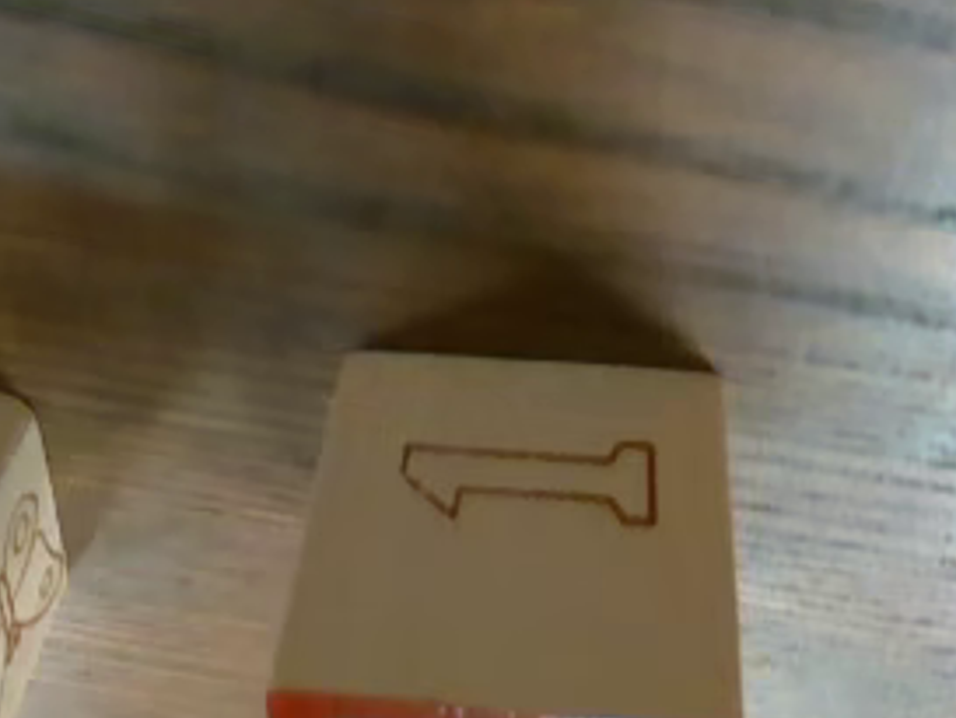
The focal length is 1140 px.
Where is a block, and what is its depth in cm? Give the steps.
Location: (509, 716)
Endpoints: (287, 611), (738, 642)
Size in pixels = sqrt((738 - 287)^2 + (642 - 611)^2) = 452 px
Actual size ≈ 3.1 cm
Distance = focal length * actual size / size in pixels = 1140 * 3.1 / 452 = 7.8 cm
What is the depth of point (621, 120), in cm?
7.4
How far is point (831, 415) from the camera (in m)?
0.091
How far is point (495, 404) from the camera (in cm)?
8.9
